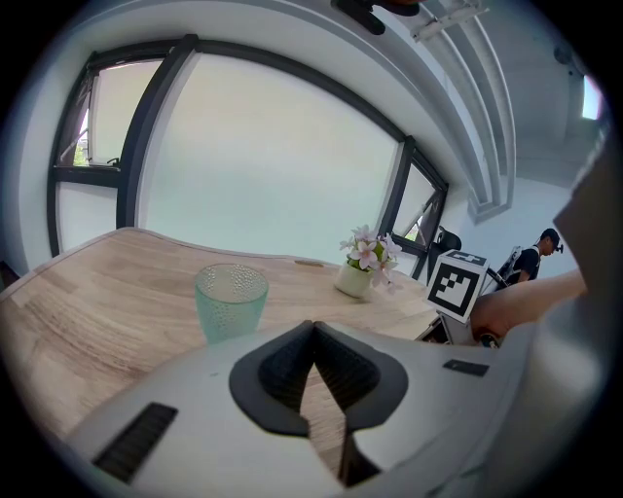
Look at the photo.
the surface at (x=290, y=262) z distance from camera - 50.3 centimeters
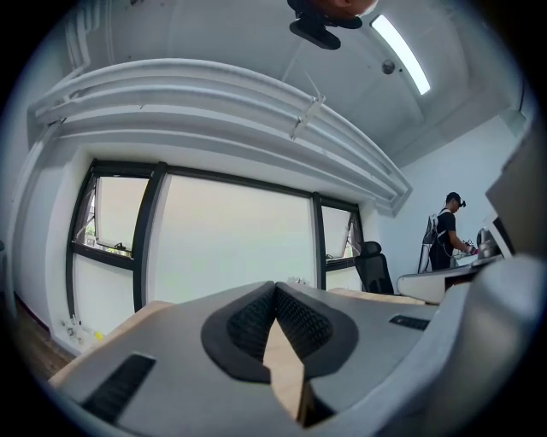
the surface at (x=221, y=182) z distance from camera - 115.7 centimeters
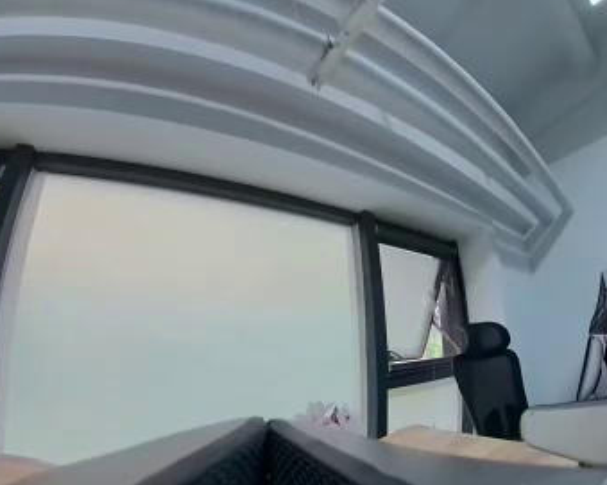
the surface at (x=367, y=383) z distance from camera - 118.2 centimeters
